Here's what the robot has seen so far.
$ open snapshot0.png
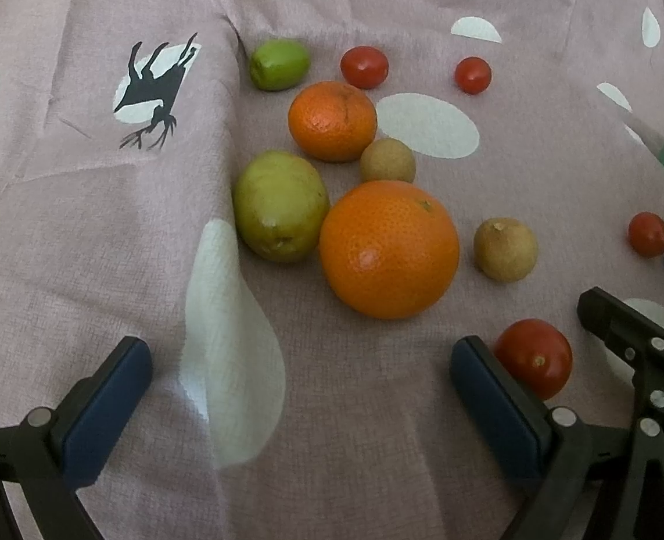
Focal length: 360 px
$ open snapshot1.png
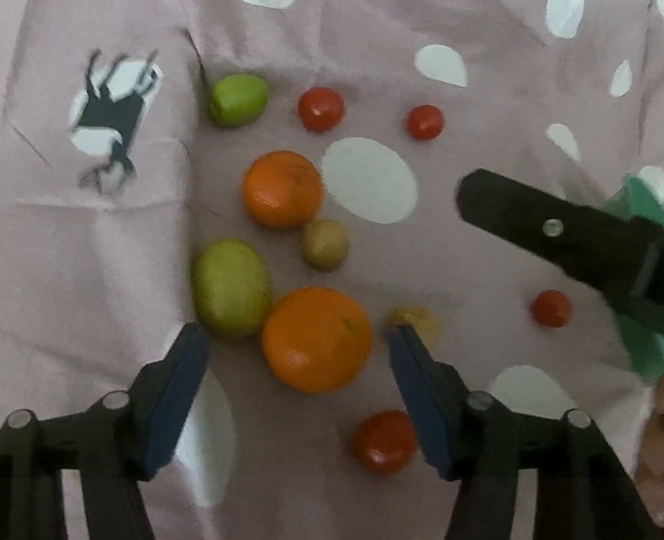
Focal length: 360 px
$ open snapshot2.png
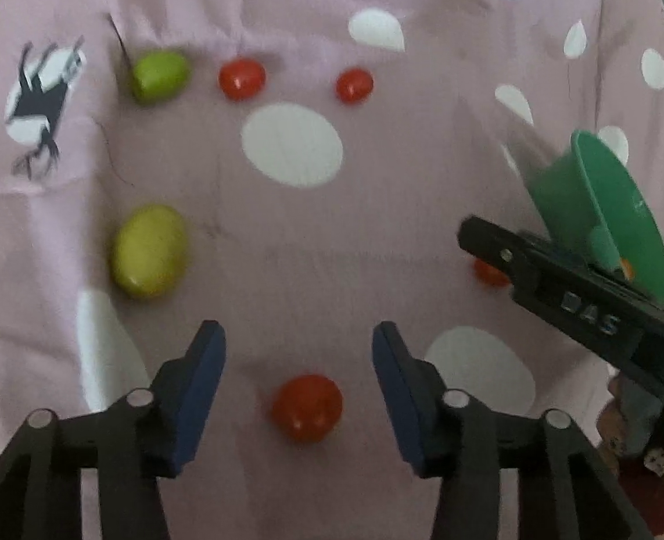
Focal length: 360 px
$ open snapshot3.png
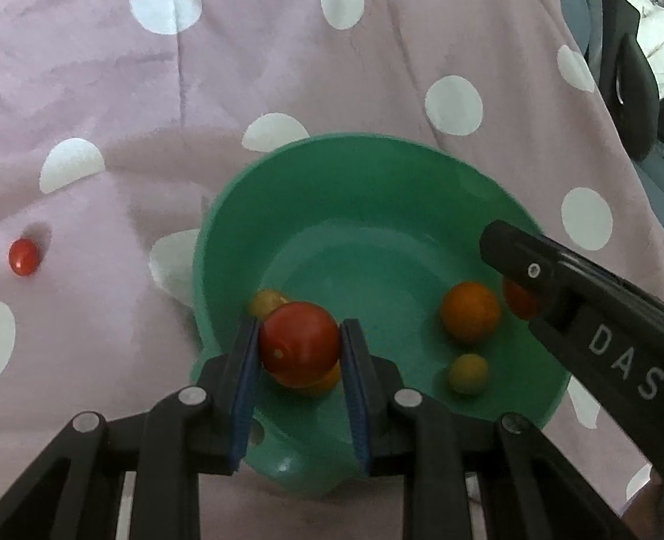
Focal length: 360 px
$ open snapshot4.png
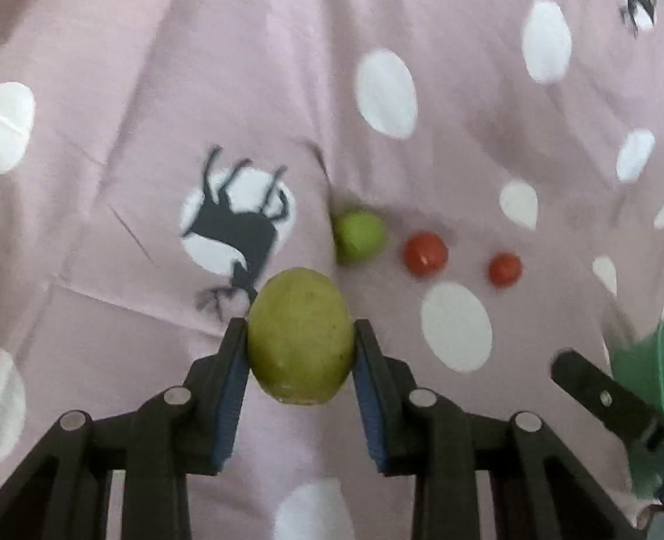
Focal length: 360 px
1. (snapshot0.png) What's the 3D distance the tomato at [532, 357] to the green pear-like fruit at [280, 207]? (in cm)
9.2
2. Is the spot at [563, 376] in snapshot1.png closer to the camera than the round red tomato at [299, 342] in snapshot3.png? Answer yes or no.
no
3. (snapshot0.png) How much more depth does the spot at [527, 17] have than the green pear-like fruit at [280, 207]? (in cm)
15.2
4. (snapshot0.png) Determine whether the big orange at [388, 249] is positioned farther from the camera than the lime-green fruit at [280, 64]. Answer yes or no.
no
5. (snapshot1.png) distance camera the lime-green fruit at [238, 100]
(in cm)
19.0
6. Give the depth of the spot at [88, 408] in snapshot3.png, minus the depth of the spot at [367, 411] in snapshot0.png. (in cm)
6.8
